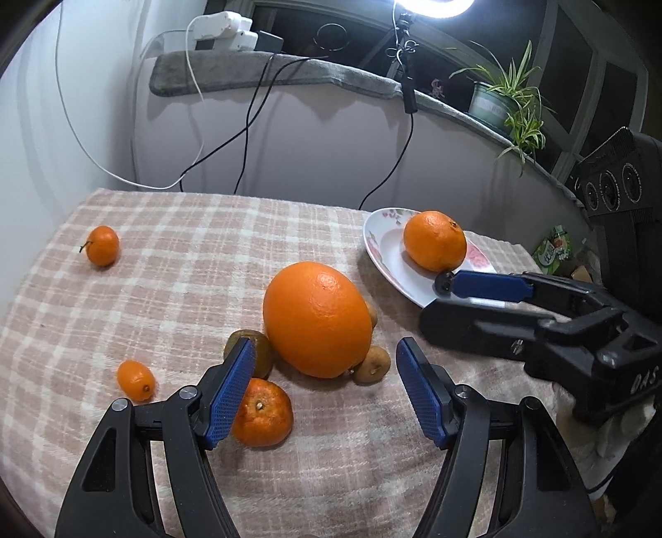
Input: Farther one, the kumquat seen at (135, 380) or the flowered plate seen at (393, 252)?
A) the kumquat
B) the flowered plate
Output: B
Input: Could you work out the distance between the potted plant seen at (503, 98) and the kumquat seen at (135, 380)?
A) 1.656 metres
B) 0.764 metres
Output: B
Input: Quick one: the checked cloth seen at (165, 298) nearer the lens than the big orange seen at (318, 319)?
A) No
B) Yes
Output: A
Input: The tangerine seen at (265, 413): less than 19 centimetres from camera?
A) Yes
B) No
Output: A
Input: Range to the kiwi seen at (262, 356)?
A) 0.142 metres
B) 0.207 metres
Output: A
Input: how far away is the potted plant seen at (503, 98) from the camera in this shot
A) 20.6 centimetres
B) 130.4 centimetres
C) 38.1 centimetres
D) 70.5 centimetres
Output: C
